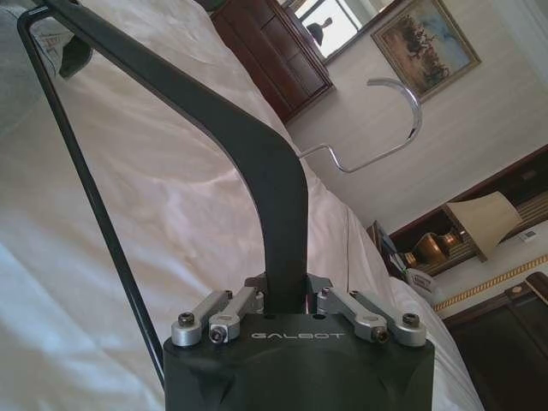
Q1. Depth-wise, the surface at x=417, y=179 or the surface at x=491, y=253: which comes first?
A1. the surface at x=491, y=253

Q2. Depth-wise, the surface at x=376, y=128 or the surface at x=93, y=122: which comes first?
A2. the surface at x=93, y=122

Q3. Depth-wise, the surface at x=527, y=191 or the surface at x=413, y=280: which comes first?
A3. the surface at x=413, y=280

